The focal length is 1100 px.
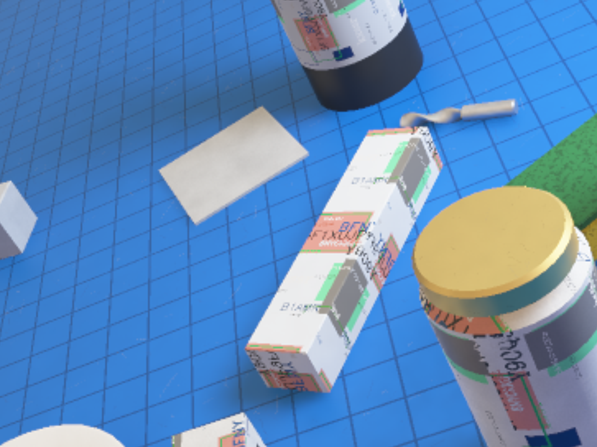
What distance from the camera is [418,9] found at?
93.5 centimetres

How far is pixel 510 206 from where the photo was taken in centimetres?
46.3

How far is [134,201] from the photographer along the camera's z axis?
0.888 metres

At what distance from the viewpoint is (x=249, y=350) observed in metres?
0.639

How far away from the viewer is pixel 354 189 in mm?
715
